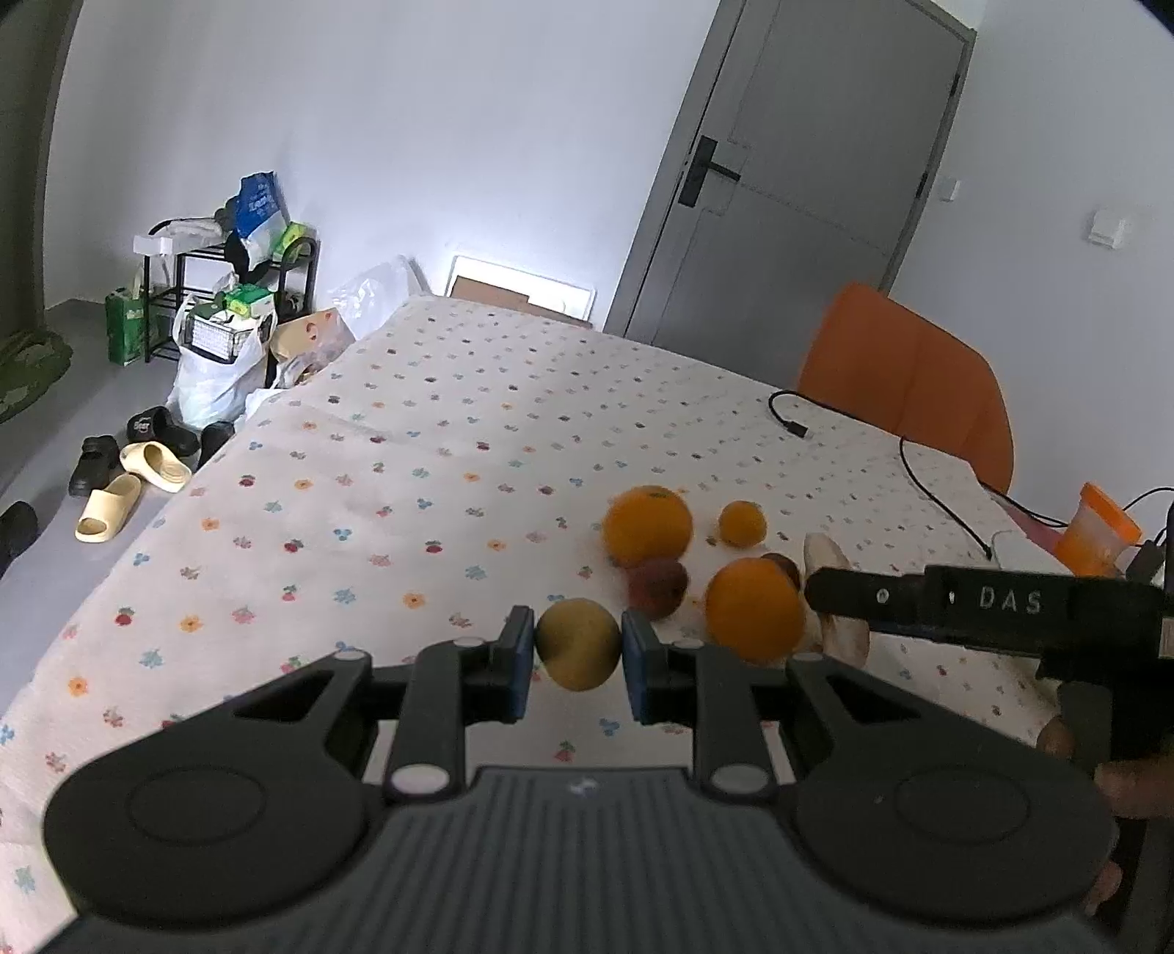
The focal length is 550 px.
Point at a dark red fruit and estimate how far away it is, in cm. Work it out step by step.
Location: (658, 585)
Opposite edges: (627, 595), (688, 583)
Size in the image = sqrt((688 - 627)^2 + (595 - 583)^2) = 62 px
Physical size: about 2.5 cm
Depth = focal length * physical size / size in the image = 550 * 2.5 / 62 = 22.2 cm
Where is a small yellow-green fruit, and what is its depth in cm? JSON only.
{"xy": [579, 644], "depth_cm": 13.1}
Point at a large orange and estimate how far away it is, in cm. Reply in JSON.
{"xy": [756, 610], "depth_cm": 19.5}
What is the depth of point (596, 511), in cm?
27.0
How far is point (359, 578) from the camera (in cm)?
18.7
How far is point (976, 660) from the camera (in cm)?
25.5
